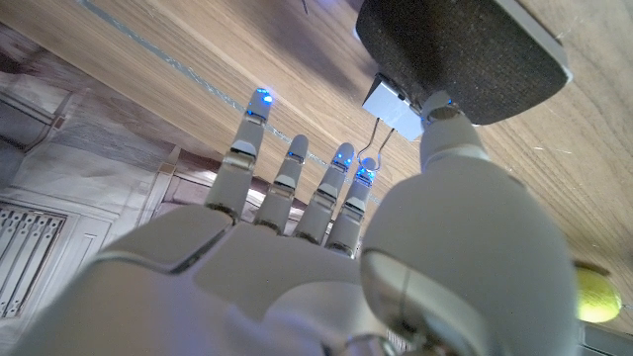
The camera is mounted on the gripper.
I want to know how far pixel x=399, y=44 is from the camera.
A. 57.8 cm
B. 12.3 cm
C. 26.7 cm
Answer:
B
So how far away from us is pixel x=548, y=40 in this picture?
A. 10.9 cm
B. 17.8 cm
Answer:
A
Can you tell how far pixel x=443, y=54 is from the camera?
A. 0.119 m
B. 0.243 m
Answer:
A
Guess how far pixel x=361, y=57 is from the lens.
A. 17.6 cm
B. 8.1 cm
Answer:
A
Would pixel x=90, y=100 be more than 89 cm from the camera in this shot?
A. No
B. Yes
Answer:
A
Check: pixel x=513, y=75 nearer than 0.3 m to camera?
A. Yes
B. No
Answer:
A
